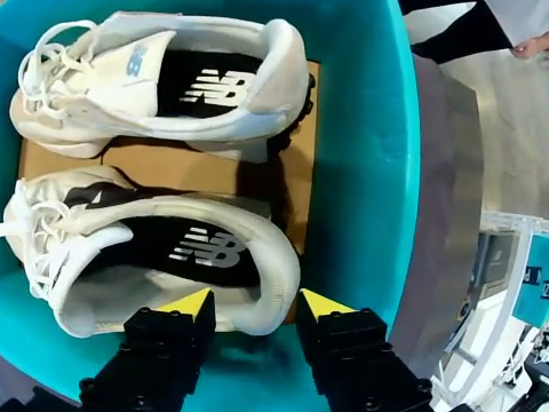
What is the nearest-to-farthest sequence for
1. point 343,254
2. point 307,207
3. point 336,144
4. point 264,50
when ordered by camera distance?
point 264,50, point 343,254, point 336,144, point 307,207

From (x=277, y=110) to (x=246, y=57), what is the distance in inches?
2.91

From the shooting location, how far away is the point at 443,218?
0.270 metres

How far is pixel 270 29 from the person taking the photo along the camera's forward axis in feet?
0.329

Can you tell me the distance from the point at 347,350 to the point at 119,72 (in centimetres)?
18.0

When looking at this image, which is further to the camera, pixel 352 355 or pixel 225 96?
pixel 225 96

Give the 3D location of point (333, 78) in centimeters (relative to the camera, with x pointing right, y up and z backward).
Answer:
(5.3, 11.0, -18.3)

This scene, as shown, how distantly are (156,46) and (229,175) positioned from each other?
0.130 meters

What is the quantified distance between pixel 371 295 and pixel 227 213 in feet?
0.294

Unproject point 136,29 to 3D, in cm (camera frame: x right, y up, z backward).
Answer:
(-8.3, 11.0, -10.0)

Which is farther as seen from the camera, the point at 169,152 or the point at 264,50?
the point at 169,152

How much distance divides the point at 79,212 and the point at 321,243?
0.588ft

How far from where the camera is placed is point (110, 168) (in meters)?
0.182

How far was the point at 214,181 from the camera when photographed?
0.212m

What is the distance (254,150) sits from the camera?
0.631ft

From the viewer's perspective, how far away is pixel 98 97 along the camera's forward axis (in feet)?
0.355

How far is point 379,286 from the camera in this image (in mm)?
111

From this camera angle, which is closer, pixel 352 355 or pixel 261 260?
pixel 352 355

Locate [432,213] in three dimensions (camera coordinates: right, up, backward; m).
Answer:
(0.207, -0.010, -0.265)

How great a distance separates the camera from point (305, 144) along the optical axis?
0.224m

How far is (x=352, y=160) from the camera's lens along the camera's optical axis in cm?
15.2

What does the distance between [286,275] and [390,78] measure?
0.115 metres

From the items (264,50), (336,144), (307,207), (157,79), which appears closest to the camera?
(157,79)
